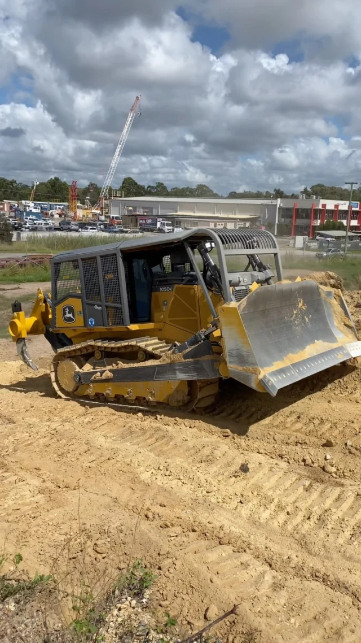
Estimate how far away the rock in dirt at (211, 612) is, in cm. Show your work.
Opposite edges: (211, 603), (211, 621)
Real size: about 10.6 cm
Apparent size = 621 - 603 = 18 px
Focal length: about 500 px
Depth = focal length * real size / apparent size = 500 * 10.6 / 18 = 294.4 cm
